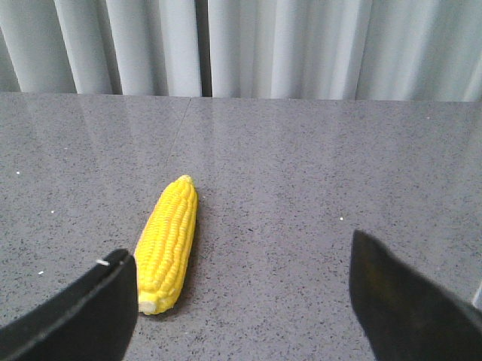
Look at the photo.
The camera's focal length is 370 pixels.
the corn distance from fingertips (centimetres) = 22.3
